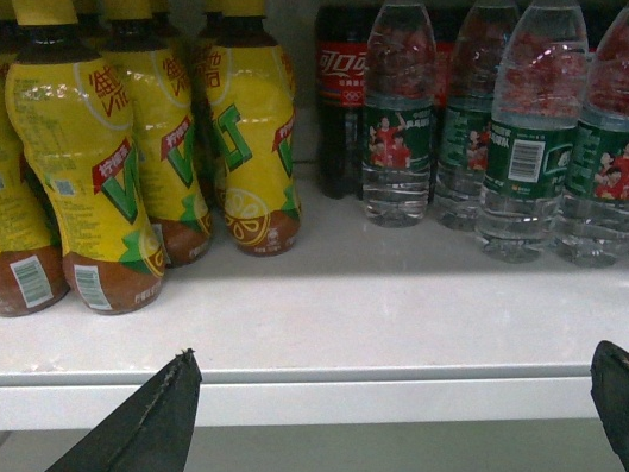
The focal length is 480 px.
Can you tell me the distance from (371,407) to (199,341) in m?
0.123

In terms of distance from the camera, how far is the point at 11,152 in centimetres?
31.5

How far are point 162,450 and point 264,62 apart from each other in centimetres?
31.0

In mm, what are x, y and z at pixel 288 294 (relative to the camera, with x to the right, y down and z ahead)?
(-20, 46, 370)

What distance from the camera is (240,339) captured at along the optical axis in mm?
324

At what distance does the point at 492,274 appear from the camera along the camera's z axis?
385 mm

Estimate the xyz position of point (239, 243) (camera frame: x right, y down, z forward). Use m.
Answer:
(-0.064, 0.007, 0.415)

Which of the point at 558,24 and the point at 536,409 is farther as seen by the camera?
the point at 558,24

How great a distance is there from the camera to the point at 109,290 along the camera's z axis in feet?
1.101

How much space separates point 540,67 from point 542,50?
1.1 centimetres

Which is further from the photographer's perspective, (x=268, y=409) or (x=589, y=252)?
(x=589, y=252)

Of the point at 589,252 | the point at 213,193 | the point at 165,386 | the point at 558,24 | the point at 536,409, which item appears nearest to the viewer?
the point at 165,386

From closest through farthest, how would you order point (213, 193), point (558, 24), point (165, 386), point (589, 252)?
1. point (165, 386)
2. point (558, 24)
3. point (589, 252)
4. point (213, 193)

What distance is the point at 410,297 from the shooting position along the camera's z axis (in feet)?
1.182

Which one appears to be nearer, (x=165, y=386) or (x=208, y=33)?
(x=165, y=386)

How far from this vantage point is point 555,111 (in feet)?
1.108

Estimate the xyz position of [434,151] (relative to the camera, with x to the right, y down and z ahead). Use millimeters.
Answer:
(114, -80, 452)

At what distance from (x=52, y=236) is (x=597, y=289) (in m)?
0.412

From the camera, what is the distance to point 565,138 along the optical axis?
0.345m

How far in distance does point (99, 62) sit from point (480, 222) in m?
0.305

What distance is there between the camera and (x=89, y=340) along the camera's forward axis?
328 mm

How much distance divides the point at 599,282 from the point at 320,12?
0.346 m

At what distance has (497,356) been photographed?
298 millimetres
